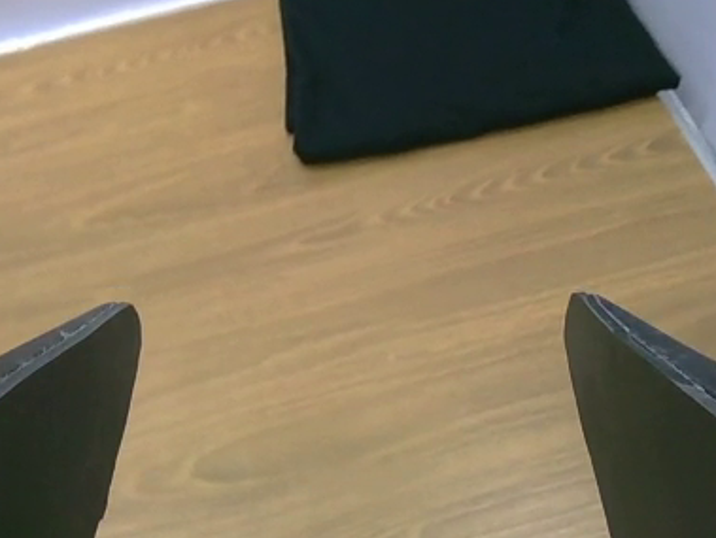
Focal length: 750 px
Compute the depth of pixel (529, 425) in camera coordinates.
~0.420 m
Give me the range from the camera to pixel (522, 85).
~0.559 m
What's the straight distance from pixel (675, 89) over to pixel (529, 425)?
~0.290 m
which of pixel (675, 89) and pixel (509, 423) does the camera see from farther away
pixel (675, 89)
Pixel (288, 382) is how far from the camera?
~0.458 m
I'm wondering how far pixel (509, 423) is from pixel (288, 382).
~0.133 m
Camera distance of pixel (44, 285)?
~0.528 m
